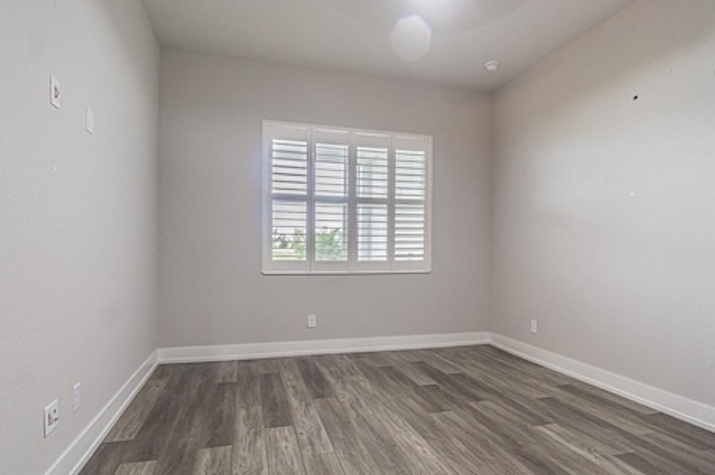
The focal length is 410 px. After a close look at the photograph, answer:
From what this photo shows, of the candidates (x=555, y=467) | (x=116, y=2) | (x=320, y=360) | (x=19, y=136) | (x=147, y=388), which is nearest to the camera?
(x=19, y=136)

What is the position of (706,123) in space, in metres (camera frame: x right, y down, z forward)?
(2.02, -0.65, 2.25)

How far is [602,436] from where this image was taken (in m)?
2.07

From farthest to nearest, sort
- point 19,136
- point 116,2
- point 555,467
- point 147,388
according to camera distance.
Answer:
point 147,388 > point 116,2 > point 555,467 > point 19,136

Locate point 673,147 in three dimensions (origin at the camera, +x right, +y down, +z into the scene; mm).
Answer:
(1983, -560, 2448)

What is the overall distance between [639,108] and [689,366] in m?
1.70

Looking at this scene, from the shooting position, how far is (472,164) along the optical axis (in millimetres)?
4334

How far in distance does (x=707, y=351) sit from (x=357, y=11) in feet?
10.3

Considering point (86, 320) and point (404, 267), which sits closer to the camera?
point (86, 320)

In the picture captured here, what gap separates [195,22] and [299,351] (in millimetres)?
2845

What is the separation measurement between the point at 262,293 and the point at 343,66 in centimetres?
224

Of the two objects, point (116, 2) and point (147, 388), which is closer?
point (116, 2)

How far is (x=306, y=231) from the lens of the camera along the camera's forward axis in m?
3.88

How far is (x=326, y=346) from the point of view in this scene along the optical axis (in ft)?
12.7

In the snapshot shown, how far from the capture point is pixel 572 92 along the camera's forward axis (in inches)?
130

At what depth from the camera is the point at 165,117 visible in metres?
3.66

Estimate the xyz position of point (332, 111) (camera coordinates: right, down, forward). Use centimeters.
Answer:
(-22, -120, 398)

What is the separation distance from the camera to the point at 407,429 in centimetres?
223

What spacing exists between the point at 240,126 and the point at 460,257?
2.51 meters

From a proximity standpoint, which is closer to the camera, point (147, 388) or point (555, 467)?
point (555, 467)

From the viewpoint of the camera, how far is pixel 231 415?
96.7 inches

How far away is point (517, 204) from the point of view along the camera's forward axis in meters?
3.91

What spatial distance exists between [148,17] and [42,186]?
7.27ft
